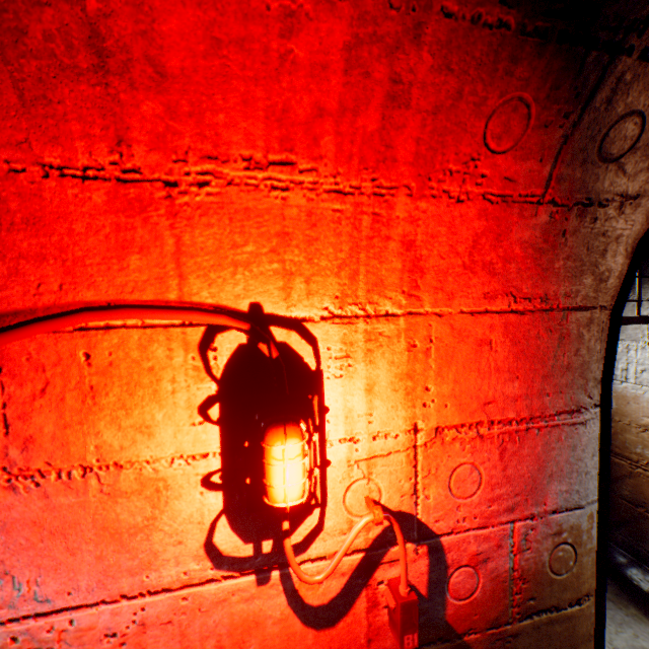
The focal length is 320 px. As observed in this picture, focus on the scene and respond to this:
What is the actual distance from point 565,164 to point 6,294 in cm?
136

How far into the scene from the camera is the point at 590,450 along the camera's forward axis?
1097 mm

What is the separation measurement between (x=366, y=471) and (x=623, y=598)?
10.3ft

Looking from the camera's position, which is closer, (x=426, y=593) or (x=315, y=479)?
(x=315, y=479)

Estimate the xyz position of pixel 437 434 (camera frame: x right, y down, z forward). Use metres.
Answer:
(0.33, 0.32, 0.96)

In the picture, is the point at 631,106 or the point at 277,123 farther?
the point at 631,106

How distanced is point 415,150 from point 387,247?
228 mm

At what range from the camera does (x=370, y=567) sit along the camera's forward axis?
3.06ft

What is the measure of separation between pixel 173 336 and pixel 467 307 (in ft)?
2.60

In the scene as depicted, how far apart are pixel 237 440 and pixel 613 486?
11.5ft

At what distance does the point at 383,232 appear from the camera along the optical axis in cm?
82

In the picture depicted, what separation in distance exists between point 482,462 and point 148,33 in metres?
1.29

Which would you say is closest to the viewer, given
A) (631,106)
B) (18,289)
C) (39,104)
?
(39,104)

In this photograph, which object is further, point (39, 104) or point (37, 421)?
point (37, 421)

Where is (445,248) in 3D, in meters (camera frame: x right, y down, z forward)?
(0.33, -0.20, 0.87)

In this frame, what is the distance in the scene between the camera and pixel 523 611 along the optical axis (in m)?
1.06

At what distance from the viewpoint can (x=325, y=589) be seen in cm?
91

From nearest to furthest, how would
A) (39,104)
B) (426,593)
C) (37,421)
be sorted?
(39,104)
(37,421)
(426,593)

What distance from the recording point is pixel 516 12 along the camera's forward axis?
0.62m

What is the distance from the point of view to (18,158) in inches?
24.0

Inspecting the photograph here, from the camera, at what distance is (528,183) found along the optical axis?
2.79ft

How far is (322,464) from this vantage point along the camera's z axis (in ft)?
2.90

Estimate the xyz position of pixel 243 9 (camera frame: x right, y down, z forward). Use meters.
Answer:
(-0.14, -0.54, 0.55)
